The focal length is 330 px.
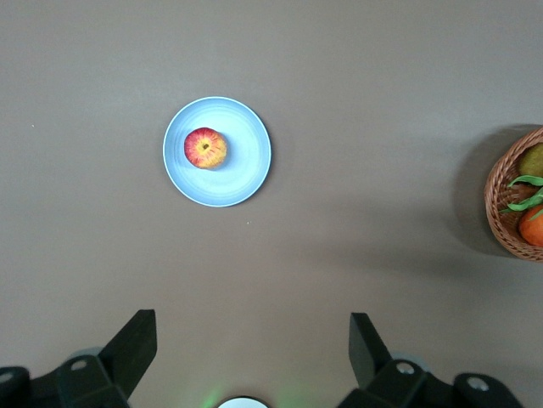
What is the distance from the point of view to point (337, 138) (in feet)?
2.019

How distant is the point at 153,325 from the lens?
0.484 feet

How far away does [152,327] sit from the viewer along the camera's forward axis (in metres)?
0.148

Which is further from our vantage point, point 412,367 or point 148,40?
point 148,40

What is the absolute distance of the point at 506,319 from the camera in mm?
659

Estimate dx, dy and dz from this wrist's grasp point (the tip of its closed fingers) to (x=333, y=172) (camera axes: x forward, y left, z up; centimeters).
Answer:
(46.2, -12.4, 12.8)

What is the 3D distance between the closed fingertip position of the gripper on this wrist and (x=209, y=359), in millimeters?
615

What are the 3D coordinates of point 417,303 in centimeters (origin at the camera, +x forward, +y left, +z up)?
(66.2, -29.1, -19.3)

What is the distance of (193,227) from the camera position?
65.7cm

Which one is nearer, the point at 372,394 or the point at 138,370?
the point at 372,394

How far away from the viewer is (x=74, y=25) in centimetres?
60.2

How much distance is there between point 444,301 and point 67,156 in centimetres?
80.5

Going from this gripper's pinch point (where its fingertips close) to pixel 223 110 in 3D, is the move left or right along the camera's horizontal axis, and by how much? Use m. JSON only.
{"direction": "left", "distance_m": 0.083}

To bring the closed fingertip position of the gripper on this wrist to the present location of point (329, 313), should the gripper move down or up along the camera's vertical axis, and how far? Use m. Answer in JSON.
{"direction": "down", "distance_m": 0.154}

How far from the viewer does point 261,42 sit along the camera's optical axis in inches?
23.31

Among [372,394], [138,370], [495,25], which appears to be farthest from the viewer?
[495,25]

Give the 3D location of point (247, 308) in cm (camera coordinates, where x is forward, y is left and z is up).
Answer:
(68.1, 5.6, -20.8)

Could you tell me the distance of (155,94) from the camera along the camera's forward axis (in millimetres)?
616

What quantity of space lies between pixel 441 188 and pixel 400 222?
0.324 ft

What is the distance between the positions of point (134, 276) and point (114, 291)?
2.24 inches

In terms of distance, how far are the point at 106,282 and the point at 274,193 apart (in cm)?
40.1

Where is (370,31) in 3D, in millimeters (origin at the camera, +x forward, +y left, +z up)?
(582, -171, 313)

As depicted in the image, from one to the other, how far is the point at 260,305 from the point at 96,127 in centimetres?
47.9

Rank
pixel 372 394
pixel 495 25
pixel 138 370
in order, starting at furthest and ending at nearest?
1. pixel 495 25
2. pixel 138 370
3. pixel 372 394

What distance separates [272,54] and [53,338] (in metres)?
0.751

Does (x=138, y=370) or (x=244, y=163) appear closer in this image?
(x=138, y=370)

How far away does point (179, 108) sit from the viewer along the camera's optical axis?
619 millimetres
